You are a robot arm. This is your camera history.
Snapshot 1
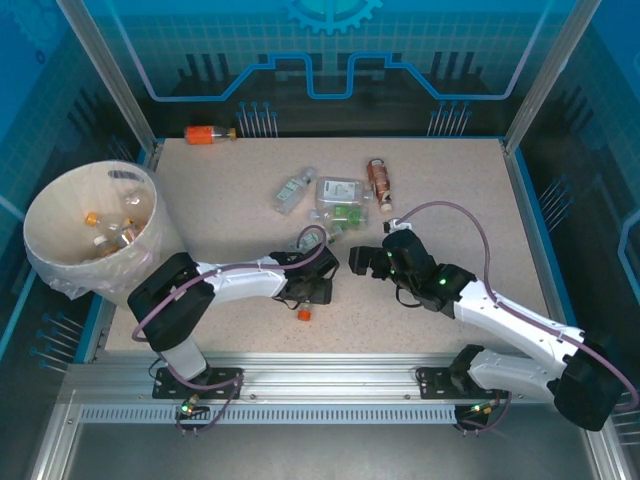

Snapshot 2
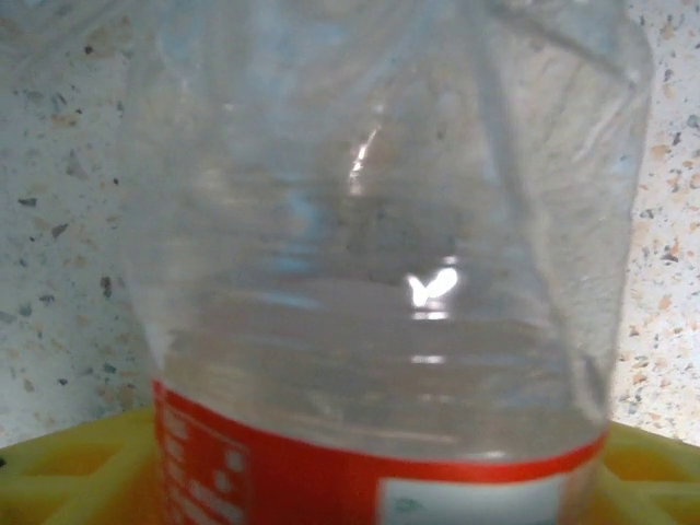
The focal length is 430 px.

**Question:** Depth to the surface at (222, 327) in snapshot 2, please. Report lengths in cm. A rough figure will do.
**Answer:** 9

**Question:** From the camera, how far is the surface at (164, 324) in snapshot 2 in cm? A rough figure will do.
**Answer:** 9

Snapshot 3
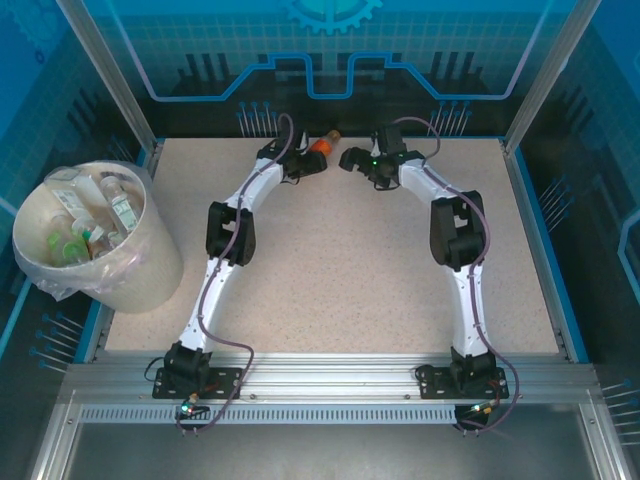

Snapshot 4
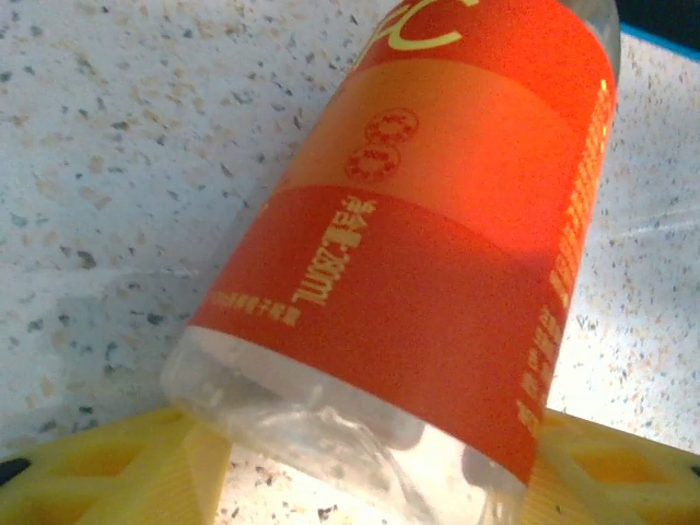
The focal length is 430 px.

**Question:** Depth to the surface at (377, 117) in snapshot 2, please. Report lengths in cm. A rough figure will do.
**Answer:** 8

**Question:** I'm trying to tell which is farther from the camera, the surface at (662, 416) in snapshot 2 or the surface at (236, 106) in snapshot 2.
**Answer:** surface at (662, 416) in snapshot 2

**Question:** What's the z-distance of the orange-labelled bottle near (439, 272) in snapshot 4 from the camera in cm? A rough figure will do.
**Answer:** 6

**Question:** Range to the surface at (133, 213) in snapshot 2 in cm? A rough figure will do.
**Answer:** 8

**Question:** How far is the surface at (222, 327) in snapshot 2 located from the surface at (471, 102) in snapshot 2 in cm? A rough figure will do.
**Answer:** 7

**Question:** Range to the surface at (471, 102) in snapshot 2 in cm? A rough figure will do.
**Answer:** 9

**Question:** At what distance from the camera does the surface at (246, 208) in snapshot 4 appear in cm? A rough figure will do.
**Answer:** 10

